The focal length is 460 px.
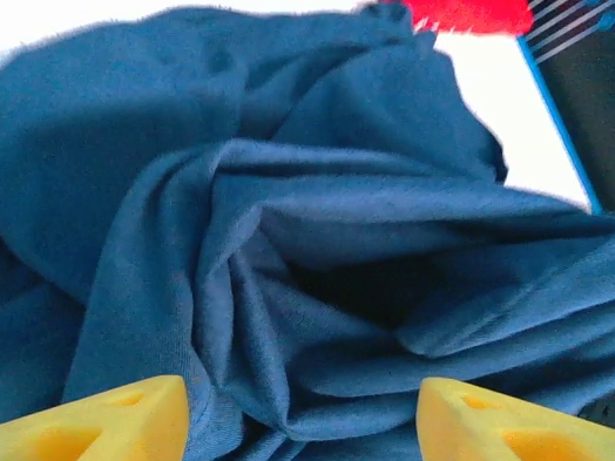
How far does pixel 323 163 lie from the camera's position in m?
0.14

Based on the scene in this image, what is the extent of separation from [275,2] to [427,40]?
0.16m

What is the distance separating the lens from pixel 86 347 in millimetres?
131

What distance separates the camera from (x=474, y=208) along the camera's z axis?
13.1 cm

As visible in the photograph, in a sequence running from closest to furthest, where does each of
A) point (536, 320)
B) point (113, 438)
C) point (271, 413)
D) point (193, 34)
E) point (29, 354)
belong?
1. point (113, 438)
2. point (536, 320)
3. point (271, 413)
4. point (29, 354)
5. point (193, 34)

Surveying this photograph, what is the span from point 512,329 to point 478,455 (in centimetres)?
6.8

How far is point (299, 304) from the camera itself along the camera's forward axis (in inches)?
6.63

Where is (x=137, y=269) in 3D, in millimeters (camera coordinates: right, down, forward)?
(-50, 11, 132)

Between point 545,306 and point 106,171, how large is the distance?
18.1cm

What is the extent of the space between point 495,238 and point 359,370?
0.06m

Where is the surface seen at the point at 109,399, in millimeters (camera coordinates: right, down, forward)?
(-34, 29, 77)

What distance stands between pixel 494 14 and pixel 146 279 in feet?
1.85

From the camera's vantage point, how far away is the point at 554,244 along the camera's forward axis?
127 millimetres

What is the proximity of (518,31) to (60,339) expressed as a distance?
24.61 inches

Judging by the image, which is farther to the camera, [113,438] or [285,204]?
[285,204]

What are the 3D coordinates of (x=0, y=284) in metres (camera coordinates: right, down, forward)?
(-0.127, 0.022, 0.185)

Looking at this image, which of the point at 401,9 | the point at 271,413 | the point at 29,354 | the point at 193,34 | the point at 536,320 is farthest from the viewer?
the point at 401,9

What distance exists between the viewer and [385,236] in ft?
0.50

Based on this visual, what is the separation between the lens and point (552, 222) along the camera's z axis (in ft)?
0.43

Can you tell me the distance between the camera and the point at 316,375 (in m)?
0.15

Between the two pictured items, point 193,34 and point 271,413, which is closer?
point 271,413

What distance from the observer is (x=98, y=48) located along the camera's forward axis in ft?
0.75
